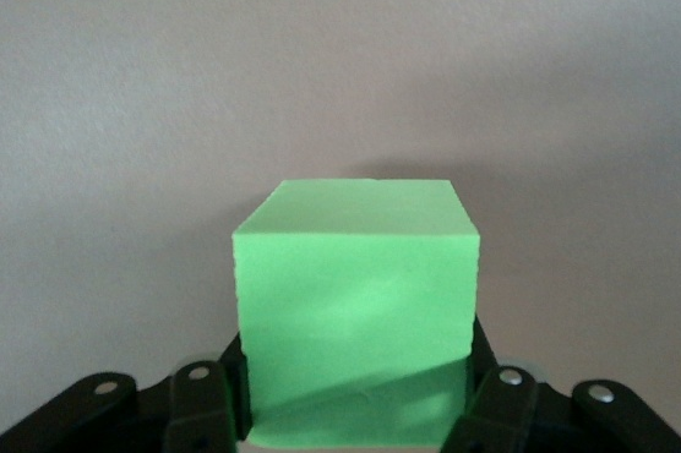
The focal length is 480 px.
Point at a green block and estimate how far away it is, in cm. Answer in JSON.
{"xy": [355, 269], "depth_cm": 11.4}
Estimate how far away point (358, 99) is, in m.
0.21
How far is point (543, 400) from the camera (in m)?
0.11
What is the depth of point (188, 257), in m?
0.22
